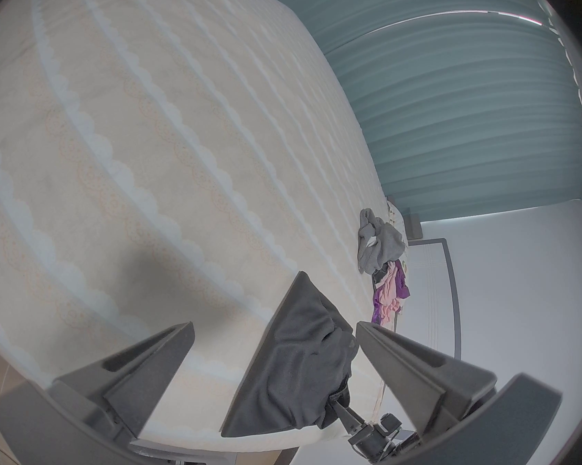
Report the depth value at the surface at (197, 105).
approx. 15.7 cm
What distance separates the surface at (134, 293) from the camera?
approx. 9.6 cm
Tell me how far into the scene the surface at (156, 339) sits, measured from the camera.
approx. 5.8 cm
In the actual world, the surface at (213, 234) is how far from the surface at (330, 286)?
approx. 25.3 cm
How far is the surface at (213, 234) from me, looking through this camera?
approx. 16.0 cm
So how far away from us is the surface at (194, 92) in this picture?
approx. 15.3 cm
Tell me the distance from the viewpoint to the surface at (330, 286).
approx. 33.6 cm
